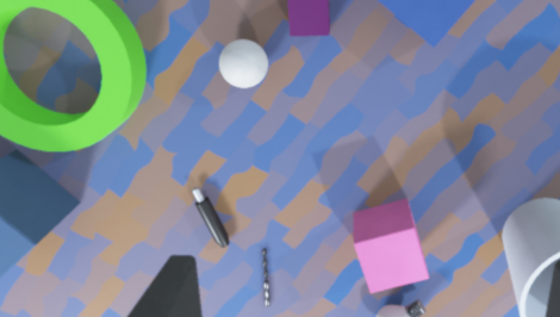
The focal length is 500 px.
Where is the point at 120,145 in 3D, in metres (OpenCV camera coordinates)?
(-0.111, -0.010, 0.373)

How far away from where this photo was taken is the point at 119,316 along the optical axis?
434 mm

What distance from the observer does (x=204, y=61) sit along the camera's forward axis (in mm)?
340

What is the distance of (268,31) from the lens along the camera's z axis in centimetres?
32.6

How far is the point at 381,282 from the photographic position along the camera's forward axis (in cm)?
34.3

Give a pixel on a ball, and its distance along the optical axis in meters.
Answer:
[244,64], 0.306 meters

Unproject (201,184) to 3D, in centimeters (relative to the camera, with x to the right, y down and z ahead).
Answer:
(-5.6, 1.8, 37.7)

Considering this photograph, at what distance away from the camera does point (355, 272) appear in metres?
0.392

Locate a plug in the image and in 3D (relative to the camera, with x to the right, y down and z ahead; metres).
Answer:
[211,218], at (-0.049, 0.043, 0.376)

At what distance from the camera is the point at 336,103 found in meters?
0.340

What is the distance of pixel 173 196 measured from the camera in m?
0.384

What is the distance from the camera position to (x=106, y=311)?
0.434m

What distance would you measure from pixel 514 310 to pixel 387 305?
10.5 centimetres

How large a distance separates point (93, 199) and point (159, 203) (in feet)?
0.157

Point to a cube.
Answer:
(308, 14)
